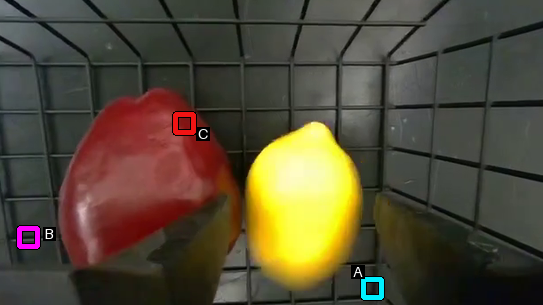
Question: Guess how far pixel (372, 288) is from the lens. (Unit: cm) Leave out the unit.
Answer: 19.3

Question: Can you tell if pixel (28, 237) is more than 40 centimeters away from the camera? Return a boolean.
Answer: False

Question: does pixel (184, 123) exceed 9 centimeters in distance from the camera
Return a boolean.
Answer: True

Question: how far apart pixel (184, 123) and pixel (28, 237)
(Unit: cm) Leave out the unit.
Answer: 14.4

